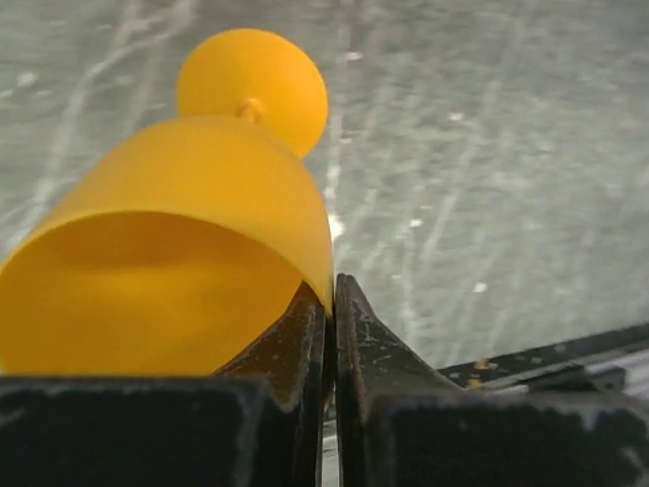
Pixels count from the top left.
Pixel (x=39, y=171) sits 281mm from the camera.
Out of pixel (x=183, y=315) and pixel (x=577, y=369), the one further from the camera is pixel (x=577, y=369).
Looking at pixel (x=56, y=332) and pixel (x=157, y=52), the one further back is pixel (x=157, y=52).
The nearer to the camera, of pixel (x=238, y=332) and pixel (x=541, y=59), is pixel (x=238, y=332).
